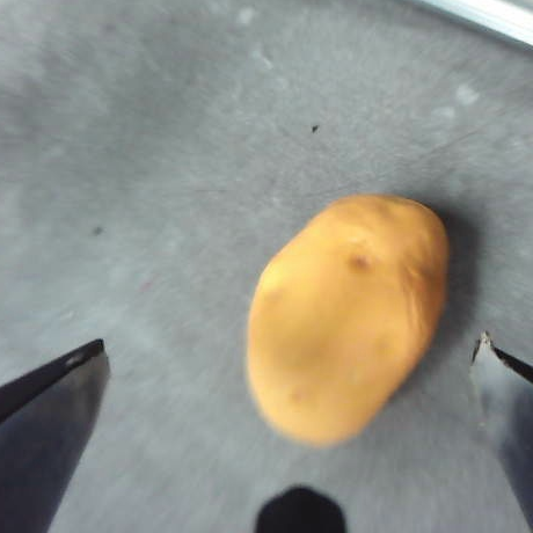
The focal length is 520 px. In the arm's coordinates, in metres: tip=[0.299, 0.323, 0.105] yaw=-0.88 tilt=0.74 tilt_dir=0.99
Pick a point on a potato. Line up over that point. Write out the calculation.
Potato: pixel (349, 313)
Going straight down, the gripper lands at: (320, 370)
Offset right in the image ≈ 0.010 m
Offset up in the image ≈ 0.017 m
Image right, in the arm's axes = (cos(yaw), sin(yaw)) = (cos(-0.88), sin(-0.88)) = (0.637, -0.771)
Image up, in the arm's axes = (-sin(yaw), cos(yaw)) = (0.771, 0.637)
Move = offset right × image right + offset up × image up = 0.010 × (0.637, -0.771) + 0.017 × (0.771, 0.637) = (0.019, 0.003) m
Target = tip + move = (0.299, 0.323) + (0.019, 0.003) = (0.318, 0.326) m
Length of the move = √(0.019² + 0.003²) = 0.019 m
Lined up before moving (within 0.02 m)? 0.019 < 0.02, so yes
